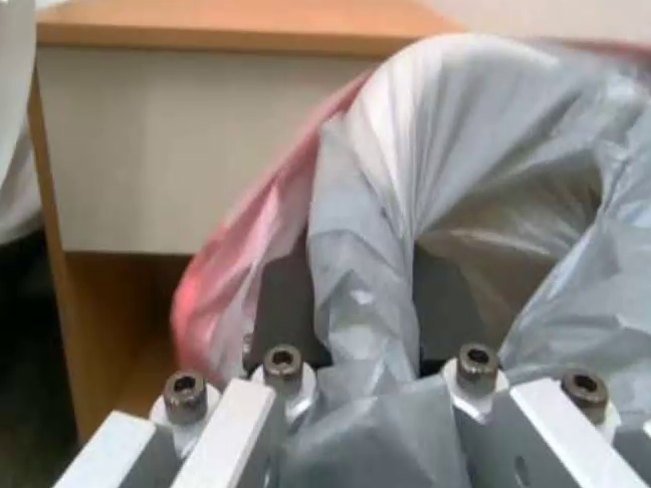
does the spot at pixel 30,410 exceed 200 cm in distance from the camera No
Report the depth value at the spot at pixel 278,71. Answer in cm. 41.3
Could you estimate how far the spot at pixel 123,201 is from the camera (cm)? 45.1
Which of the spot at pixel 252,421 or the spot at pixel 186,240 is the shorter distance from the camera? spot at pixel 252,421
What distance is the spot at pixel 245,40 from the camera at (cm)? 39.4
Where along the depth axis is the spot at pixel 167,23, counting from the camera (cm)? 39.7
